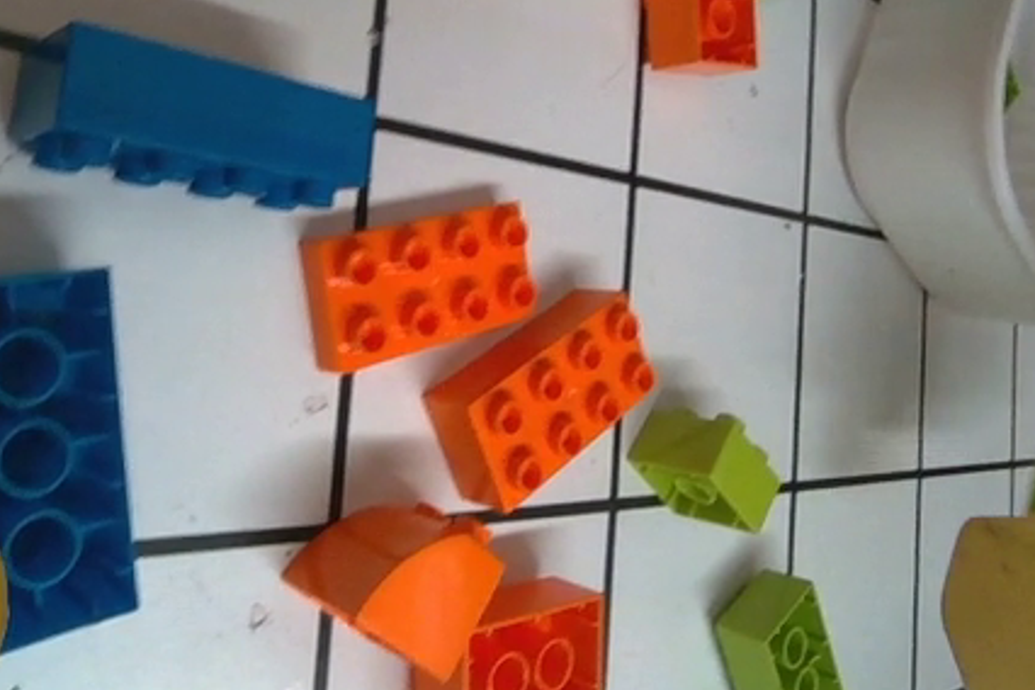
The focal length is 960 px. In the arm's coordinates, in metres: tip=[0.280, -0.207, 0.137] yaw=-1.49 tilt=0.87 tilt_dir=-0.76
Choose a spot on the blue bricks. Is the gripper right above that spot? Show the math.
Blue bricks: at (18, 438)
Going straight down, the gripper lands at: (85, 433)
Error right in the picture ~ -0.011 m
Error up in the picture ~ 0.000 m
Picture right, in the arm's axes = (cos(yaw), sin(yaw)) = (cos(-1.49), sin(-1.49)) = (0.081, -0.997)
Picture up, in the arm's axes = (-sin(yaw), cos(yaw)) = (0.997, 0.081)
Move = error right * picture right + error up * picture up = -0.011 * (0.081, -0.997) + 0.000 * (0.997, 0.081) = (-0.001, 0.011) m
New position = tip + move = (0.280, -0.207) + (-0.001, 0.011) = (0.279, -0.196) m
Distance to move = sqrt((-0.001)**2 + 0.011**2) = 0.011 m
Lined up (within 0.02 m)? 0.011 < 0.02, so yes
